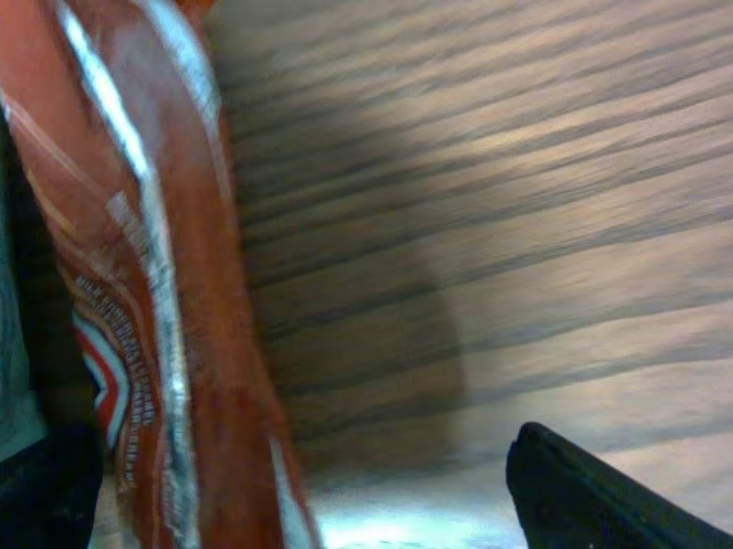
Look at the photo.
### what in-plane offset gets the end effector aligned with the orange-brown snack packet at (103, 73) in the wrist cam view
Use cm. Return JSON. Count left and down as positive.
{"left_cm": 3.0, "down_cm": -6.6}

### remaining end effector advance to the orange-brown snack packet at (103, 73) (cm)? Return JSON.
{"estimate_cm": 1.3}

